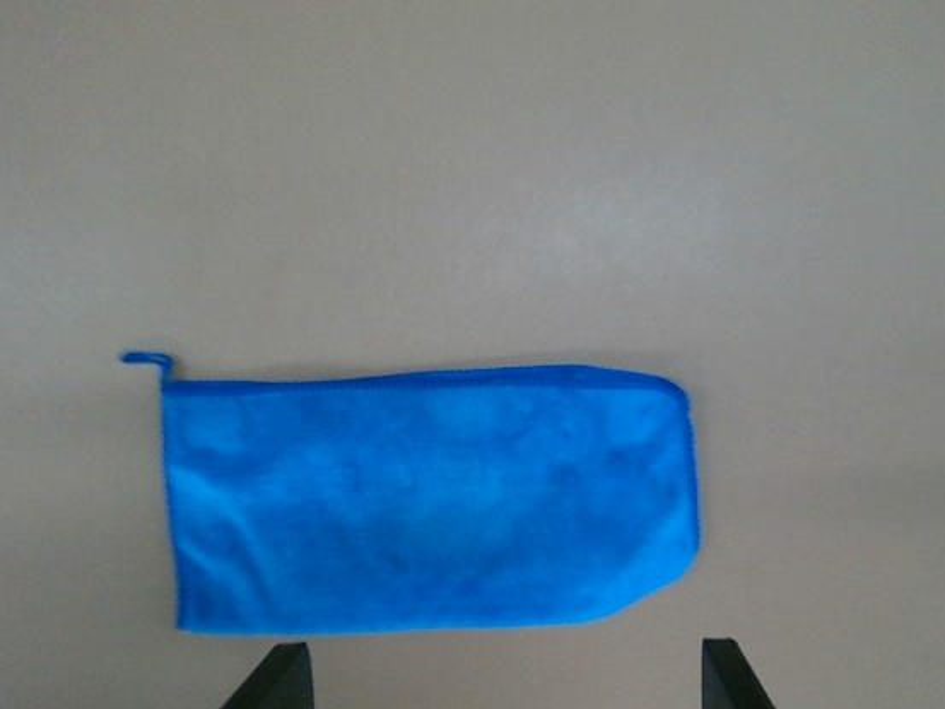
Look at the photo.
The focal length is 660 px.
[request] Given the gripper's current pointing direction, how far ahead of the fingertips is the cloth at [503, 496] in centimetres? Return JSON.
[reply] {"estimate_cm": 20.8}
[request] Tell me the sideways offset of the cloth relative to the end effector. Give it in centimetres. Return JSON. Use signs: + is right.
[reply] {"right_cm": -1.4}
